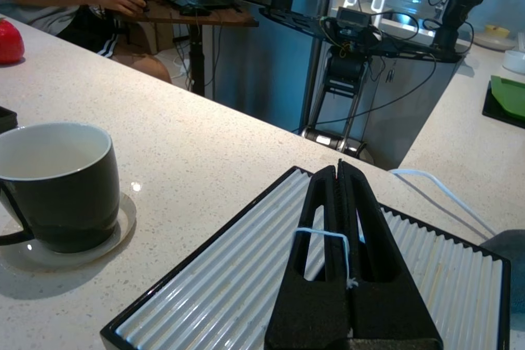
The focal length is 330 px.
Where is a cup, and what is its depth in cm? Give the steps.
Location: (46, 164)
Endpoints: (47, 123), (47, 247)
Size in the image = 247 − 123 = 124 px
Physical size ≈ 11.0 cm
Depth = focal length × physical size ÷ size in the image = 330 × 11.0 ÷ 124 = 29.3 cm
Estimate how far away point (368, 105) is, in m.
1.523
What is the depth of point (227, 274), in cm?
13.4
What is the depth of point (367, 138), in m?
1.629
